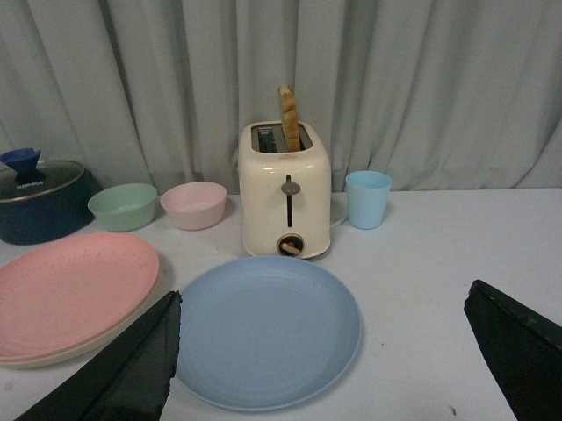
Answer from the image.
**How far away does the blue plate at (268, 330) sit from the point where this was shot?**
41.2 centimetres.

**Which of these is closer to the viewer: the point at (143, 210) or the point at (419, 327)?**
The point at (419, 327).

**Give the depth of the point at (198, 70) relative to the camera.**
57.0 centimetres.

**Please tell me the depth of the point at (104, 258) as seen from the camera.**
53.6 centimetres.

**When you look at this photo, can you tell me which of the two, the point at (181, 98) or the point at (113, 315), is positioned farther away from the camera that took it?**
The point at (181, 98).

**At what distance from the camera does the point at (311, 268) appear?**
47.9 centimetres.

